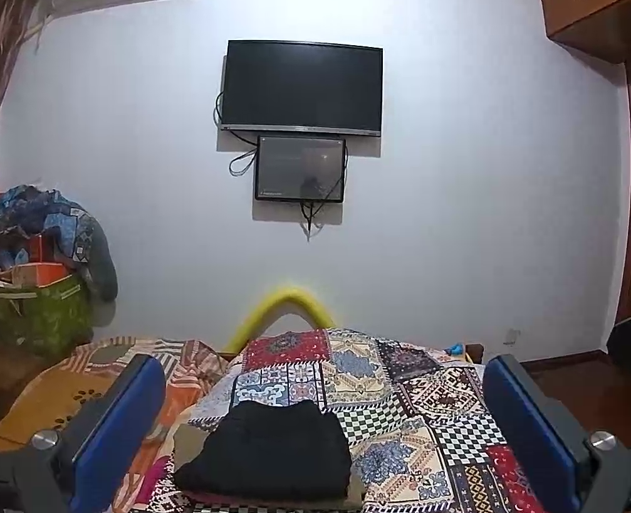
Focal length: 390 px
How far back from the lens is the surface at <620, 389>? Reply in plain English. The z-distance from the camera to the surface at <620, 389> is 1.65 metres.
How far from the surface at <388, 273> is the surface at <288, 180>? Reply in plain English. Measured in 3D, the distance from the surface at <288, 180> to the surface at <388, 273> is 0.66 metres.
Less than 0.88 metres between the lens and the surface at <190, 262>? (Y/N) N.
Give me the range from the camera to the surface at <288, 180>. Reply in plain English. Measured from the camera, the surface at <288, 180> is 1.68 metres away.
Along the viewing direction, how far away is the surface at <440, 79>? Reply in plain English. The surface at <440, 79> has a depth from the camera of 1.74 metres.
